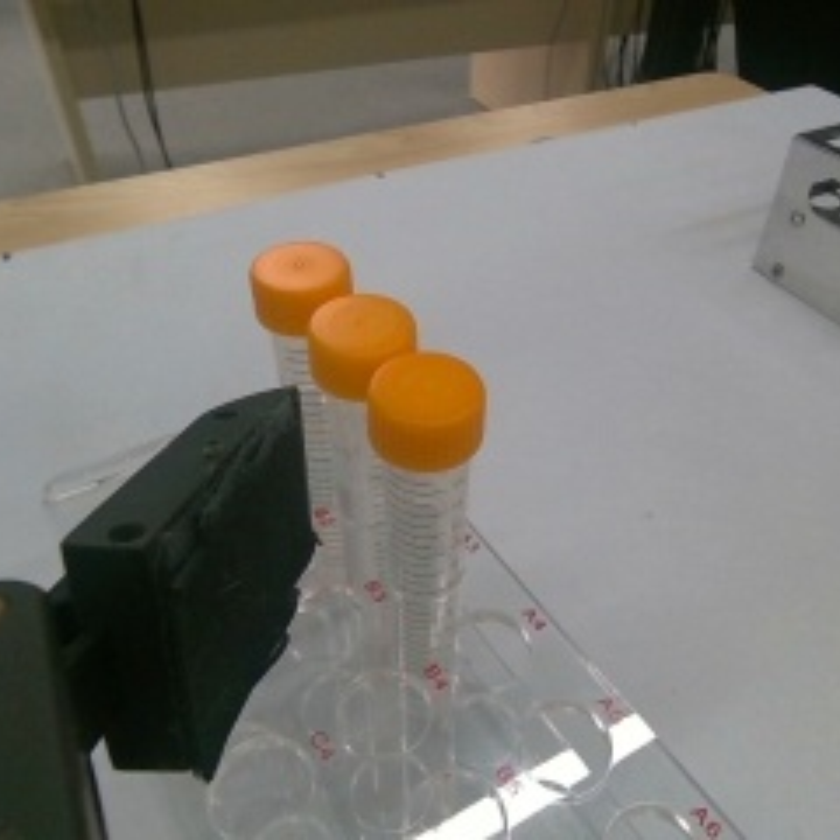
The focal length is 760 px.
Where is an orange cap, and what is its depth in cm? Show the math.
Position in the image: (428, 393)
Endpoints: (369, 413), (484, 413)
Apparent span = 484 − 369 = 115 px
Actual span ≈ 2.0 cm
Depth = focal length × actual span ÷ apparent span = 760 × 2.0 ÷ 115 = 13.2 cm
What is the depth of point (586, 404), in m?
0.317
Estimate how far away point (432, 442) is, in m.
0.129
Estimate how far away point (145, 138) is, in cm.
148.9
